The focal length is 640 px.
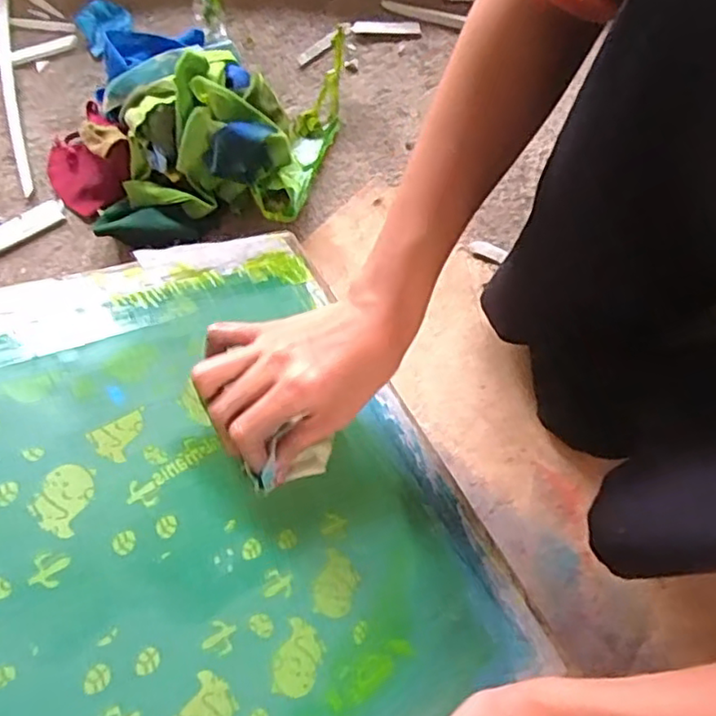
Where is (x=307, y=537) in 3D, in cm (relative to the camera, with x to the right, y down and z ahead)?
(-2.9, 10.0, 36.3)

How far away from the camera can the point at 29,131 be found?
571 mm

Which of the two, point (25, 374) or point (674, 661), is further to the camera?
point (674, 661)

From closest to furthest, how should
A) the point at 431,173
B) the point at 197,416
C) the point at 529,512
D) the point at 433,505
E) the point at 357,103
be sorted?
the point at 431,173, the point at 197,416, the point at 433,505, the point at 529,512, the point at 357,103

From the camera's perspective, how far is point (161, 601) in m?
0.313

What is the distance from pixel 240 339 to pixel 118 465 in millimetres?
92

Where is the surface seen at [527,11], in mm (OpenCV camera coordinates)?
(83, -171, 301)

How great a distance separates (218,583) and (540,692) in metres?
0.172

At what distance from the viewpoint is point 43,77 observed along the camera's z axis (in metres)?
0.587

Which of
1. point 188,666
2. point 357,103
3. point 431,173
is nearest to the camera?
point 188,666

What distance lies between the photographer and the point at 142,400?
360 millimetres

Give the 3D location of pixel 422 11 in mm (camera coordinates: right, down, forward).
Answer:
(60, -327, 580)

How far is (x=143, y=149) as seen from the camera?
507 millimetres

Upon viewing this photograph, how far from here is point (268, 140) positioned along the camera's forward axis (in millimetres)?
505

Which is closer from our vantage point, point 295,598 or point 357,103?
point 295,598

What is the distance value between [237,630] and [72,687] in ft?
0.246

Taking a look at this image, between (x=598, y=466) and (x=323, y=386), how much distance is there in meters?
0.246

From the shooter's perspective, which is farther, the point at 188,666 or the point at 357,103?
the point at 357,103

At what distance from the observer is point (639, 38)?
0.211 metres

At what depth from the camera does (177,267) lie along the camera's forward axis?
418 mm

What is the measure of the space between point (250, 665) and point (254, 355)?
0.500 ft

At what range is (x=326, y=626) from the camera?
13.50 inches

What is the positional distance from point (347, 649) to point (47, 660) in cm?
14.3
